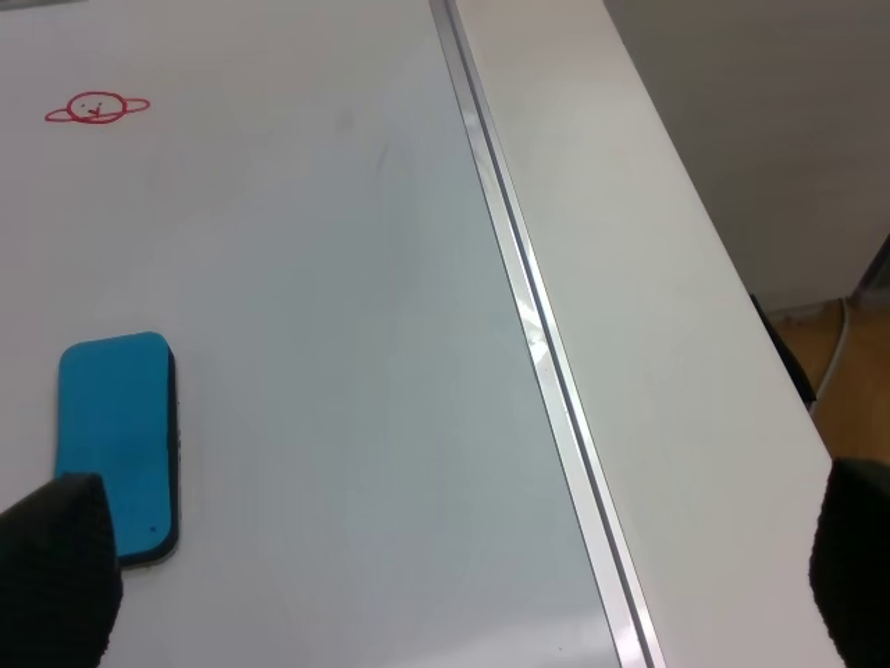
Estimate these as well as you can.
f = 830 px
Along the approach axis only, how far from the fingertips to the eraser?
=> 251 mm
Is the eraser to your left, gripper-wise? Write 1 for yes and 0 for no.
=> 1
